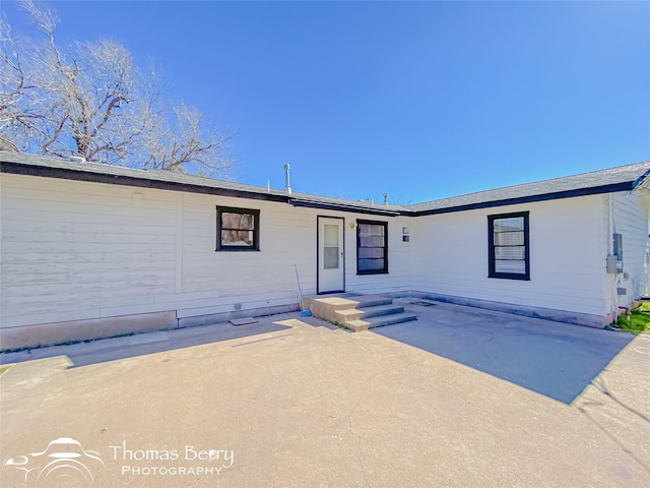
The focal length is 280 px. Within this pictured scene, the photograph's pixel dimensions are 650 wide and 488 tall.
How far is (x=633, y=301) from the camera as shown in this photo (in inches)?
290

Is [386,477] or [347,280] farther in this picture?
[347,280]

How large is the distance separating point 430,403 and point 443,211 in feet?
22.4

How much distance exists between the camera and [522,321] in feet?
21.1

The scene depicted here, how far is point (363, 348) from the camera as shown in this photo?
15.4 ft

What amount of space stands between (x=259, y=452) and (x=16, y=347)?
513cm

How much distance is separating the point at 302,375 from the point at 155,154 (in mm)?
15100

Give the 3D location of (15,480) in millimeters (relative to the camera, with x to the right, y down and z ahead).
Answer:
(-2093, 1598, 1908)

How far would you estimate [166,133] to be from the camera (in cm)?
1457

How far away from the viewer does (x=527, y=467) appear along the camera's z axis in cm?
203

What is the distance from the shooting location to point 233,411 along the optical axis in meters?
2.82

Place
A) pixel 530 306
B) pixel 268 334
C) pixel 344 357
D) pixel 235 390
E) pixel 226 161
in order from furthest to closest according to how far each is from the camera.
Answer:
pixel 226 161
pixel 530 306
pixel 268 334
pixel 344 357
pixel 235 390

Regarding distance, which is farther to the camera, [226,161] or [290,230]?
[226,161]

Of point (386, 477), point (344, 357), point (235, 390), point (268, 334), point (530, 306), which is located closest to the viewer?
point (386, 477)

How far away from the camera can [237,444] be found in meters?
2.29

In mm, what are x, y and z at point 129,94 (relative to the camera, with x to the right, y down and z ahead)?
(-9308, -7132, 13422)

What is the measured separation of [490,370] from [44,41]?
1784cm

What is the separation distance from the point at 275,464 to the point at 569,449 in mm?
2285

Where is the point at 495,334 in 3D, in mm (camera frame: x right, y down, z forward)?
(3270, 1747, 5418)

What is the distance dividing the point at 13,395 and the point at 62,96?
44.9ft

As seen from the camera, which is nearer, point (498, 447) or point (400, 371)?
point (498, 447)

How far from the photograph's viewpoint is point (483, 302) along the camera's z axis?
7840 mm

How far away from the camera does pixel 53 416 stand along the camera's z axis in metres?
2.73
